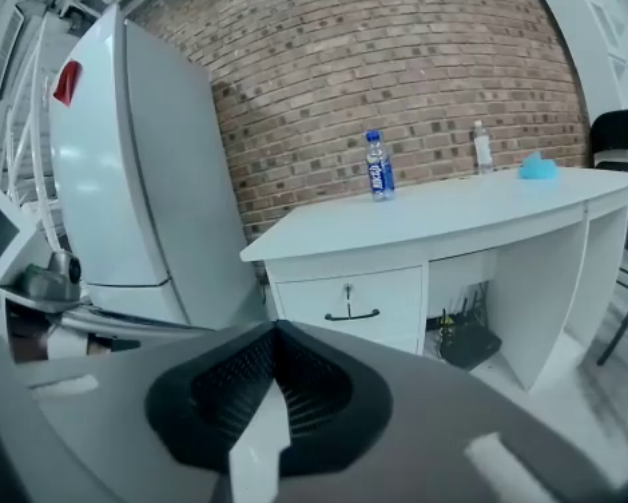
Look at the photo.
camera range to pixel (436, 91) = 65.1 cm
straight-line distance pixel (267, 153) to pixel (405, 238) = 74.2 cm
range to pixel (267, 153) = 81.4 cm
distance camera to pixel (405, 238) = 30.1 cm
pixel (436, 91) ↔ pixel (332, 321) distance = 96.3 cm
direct distance pixel (155, 221)–pixel (135, 281) = 17.3 cm
